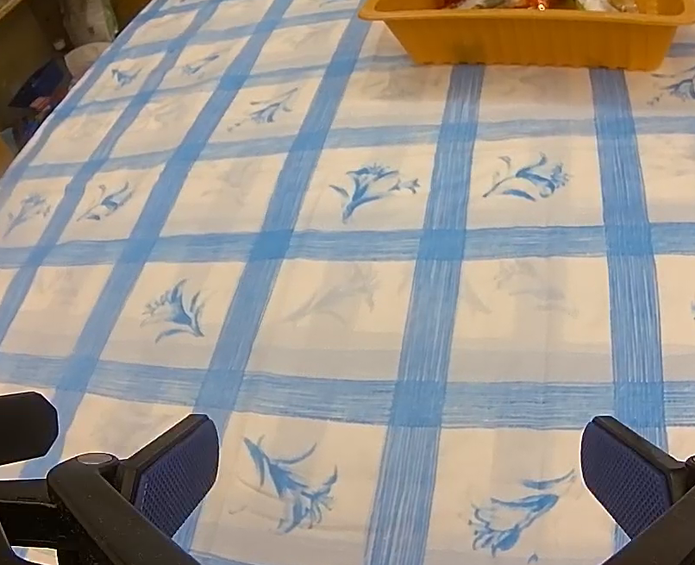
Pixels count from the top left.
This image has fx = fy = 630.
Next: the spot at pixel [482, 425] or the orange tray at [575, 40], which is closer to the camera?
The spot at pixel [482, 425]
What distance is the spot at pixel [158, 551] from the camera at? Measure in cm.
6.9 centimeters
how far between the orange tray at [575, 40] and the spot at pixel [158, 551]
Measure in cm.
49.2 centimeters
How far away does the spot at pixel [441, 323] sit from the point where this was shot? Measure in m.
0.367 meters
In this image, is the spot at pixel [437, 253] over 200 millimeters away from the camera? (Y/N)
Y
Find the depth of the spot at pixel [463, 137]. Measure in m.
0.465 meters
